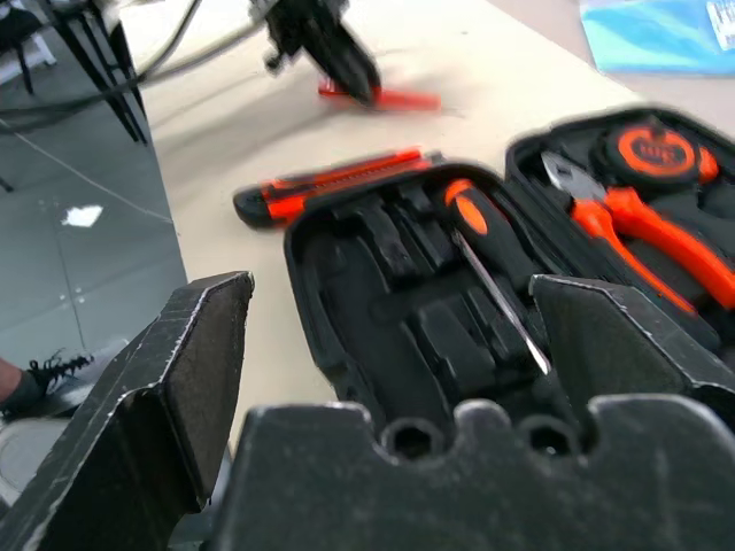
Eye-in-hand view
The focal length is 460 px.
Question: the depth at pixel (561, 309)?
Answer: Estimated at 9.0 cm.

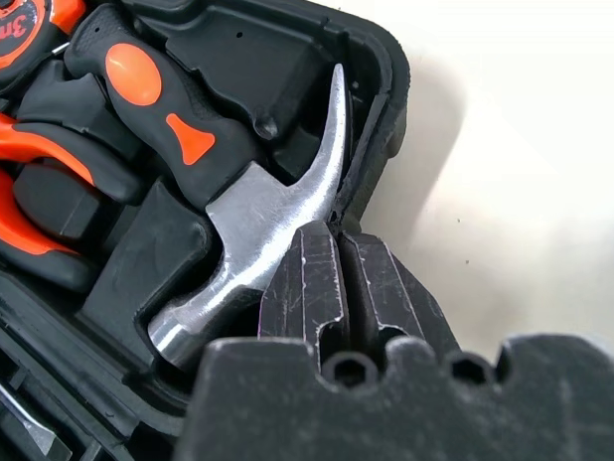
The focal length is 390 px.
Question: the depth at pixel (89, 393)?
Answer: Estimated at 12.3 cm.

